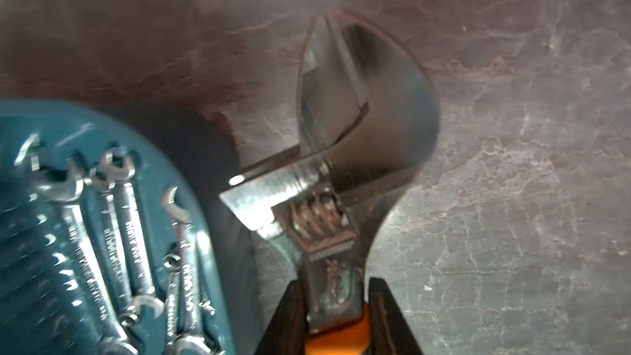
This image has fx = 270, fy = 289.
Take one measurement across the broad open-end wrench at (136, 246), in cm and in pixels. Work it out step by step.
Actual span ≈ 12.8 cm
Edge pixels: (113, 148), (154, 317)
Span in pixels = √((154 − 113)² + (317 − 148)²) = 174 px
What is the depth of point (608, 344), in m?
0.198
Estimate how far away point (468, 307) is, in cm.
19.2
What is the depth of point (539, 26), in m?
0.138
